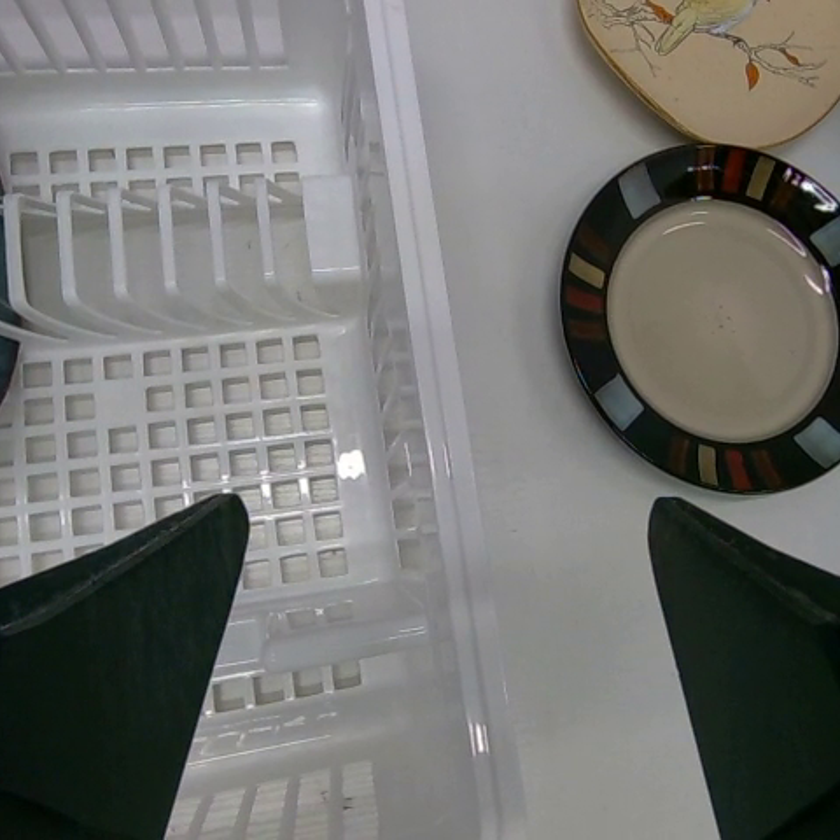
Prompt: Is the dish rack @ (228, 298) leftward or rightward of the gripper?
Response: left

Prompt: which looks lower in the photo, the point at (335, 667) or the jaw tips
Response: the point at (335, 667)

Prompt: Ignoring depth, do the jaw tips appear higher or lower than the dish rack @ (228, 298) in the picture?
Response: lower

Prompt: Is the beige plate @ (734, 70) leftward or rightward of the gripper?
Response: right

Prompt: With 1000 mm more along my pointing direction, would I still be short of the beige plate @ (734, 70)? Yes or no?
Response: no

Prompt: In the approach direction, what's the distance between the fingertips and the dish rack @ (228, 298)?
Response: 20 cm

